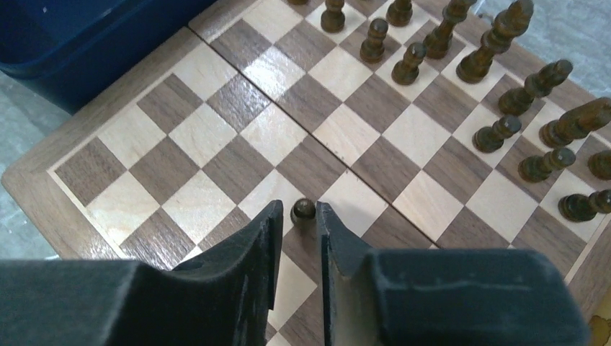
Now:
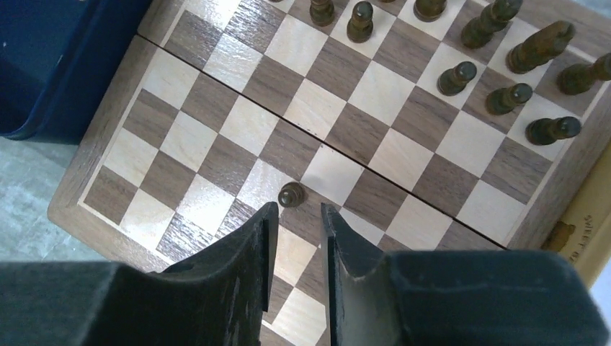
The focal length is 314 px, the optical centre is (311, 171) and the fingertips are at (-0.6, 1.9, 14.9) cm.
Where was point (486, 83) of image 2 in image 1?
[520, 149]
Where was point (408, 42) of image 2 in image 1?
[448, 96]
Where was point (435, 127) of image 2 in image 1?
[467, 180]
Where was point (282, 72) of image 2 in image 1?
[321, 92]
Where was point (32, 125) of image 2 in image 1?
[37, 69]
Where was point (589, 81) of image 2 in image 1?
out of view
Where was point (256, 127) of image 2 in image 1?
[281, 137]
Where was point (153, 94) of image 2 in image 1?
[182, 80]
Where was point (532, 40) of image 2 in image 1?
[570, 114]
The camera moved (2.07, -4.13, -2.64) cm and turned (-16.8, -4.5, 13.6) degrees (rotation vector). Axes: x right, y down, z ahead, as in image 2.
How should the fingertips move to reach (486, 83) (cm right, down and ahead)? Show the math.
Same point in image 1: (520, 149)
Lens distortion: small
Without the rotation = (520, 149) rotated by (16.8, 4.5, -13.6) degrees = (555, -14)
Parallax in y = -14 - 83 = -97 px
Pixels from centre = -14 - 171 = -185 px
Depth = (focal length * move down - pixels from centre * move ahead) / parallax = (314 * (-4.13) - (-185) * (-2.64)) / (-97) = (-1296.82 - 488.4) / (-97) = -1785.22 / (-97) = 18.4 cm
Right of the camera ~ 10.4 cm
Down from the camera ~ -5.3 cm
From the fingertips = (right, down, depth) - fingertips = (10.4, -5.3, 18.4) - (-0.6, 1.9, 14.9) = (11.0, -7.2, 3.5) cm
Is that point where the fingertips would close? no
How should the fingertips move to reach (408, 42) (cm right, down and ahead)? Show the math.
Same point in image 1: (448, 96)
Lens distortion: small
Without the rotation = (448, 96) rotated by (16.8, 4.5, -13.6) degrees = (463, -58)
Parallax in y = -58 - 42 = -100 px
Pixels from centre = -58 - 171 = -229 px
Depth = (focal length * move down - pixels from centre * move ahead) / parallax = (314 * (-4.13) - (-229) * (-2.64)) / (-100) = (-1296.82 - 604.56) / (-100) = -1901.38 / (-100) = 19.0 cm
Right of the camera = (x - centre x) * depth / focal length = (408 - 311) * 19.0 / 314 = 5.9 cm
Down from the camera = (y - centre y) * depth / focal length = (42 - 171) * 19.0 / 314 = -7.8 cm
From the fingertips = (right, down, depth) - fingertips = (5.9, -7.8, 19.0) - (-0.6, 1.9, 14.9) = (6.5, -9.7, 4.1) cm
Is that point where the fingertips would close? no
